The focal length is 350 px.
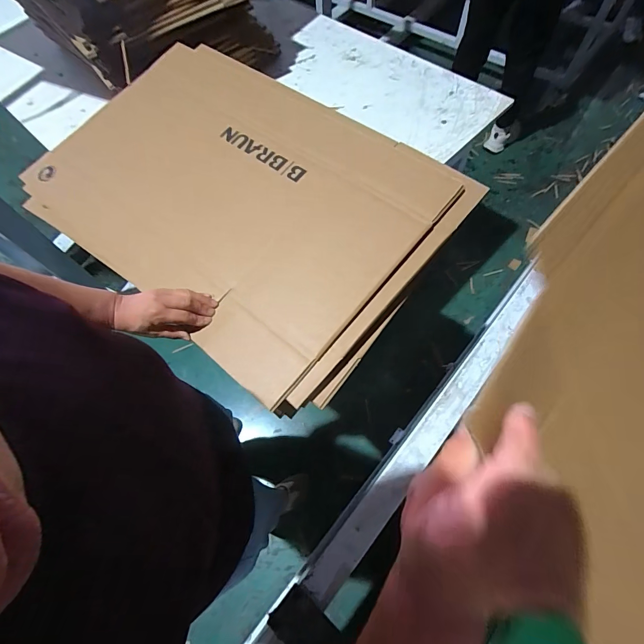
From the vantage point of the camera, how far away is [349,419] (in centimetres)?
139.4

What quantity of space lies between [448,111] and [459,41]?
164.0 cm

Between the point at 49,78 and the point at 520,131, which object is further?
the point at 520,131

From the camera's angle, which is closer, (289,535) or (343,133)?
(343,133)

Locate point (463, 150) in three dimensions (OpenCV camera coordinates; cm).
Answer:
(43.4, -52.5, 107.2)

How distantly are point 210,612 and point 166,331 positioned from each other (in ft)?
3.882

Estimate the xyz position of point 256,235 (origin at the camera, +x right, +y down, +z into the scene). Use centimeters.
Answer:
(-11.9, -15.7, 63.7)

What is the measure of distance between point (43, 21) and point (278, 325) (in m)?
1.581

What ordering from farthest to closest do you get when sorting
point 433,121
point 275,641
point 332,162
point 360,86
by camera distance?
point 360,86
point 433,121
point 332,162
point 275,641

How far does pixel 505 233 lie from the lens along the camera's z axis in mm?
1824

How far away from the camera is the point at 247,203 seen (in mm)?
669

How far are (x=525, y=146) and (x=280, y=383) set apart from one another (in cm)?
226.4

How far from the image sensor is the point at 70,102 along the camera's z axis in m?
1.175

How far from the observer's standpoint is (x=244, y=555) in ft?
1.672

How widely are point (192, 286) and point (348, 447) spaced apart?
100.1 centimetres

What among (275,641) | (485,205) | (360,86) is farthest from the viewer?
(485,205)

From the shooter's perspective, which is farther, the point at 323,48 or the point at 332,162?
the point at 323,48

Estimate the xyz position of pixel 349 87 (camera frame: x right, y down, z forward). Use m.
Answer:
(0.093, -0.805, 1.205)

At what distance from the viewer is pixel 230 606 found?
1.199 metres

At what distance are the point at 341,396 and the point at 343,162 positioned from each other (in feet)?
3.181

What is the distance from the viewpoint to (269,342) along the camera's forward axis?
538 mm

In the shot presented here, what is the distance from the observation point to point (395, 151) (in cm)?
64.7

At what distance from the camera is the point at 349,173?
2.066 ft
